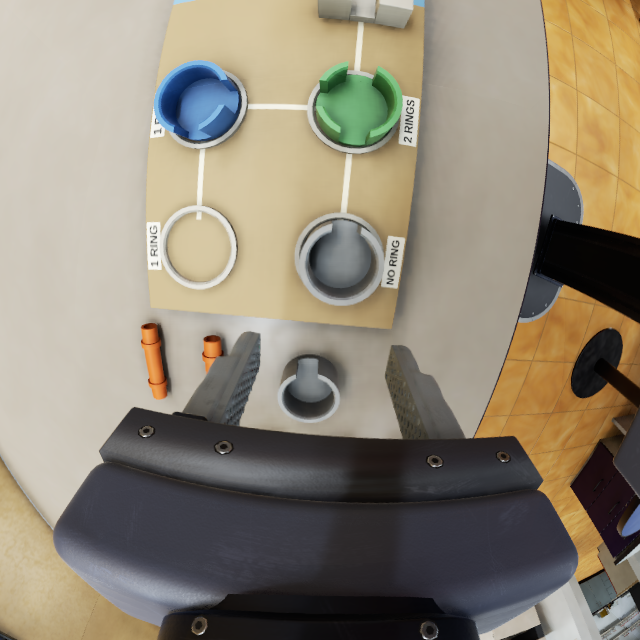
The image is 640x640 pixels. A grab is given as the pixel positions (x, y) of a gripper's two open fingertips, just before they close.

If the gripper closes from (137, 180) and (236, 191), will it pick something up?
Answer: No

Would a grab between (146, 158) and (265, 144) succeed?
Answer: No

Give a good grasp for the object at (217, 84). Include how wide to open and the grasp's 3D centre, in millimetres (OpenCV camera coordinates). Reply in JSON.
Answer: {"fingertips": [[173, 149], [241, 67]], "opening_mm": 72, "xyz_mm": [-75, -140, 163]}

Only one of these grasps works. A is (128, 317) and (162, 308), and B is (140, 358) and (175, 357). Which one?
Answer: B

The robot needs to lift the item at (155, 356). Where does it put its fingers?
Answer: [[142, 358], [174, 361]]

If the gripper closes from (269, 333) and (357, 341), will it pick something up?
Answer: No

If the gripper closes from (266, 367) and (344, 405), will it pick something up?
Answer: Yes

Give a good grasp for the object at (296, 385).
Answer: [[268, 378], [350, 385]]

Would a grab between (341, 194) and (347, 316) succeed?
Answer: Yes

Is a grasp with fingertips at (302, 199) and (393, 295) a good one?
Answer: Yes

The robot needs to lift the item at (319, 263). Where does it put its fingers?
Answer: [[286, 267], [392, 240]]

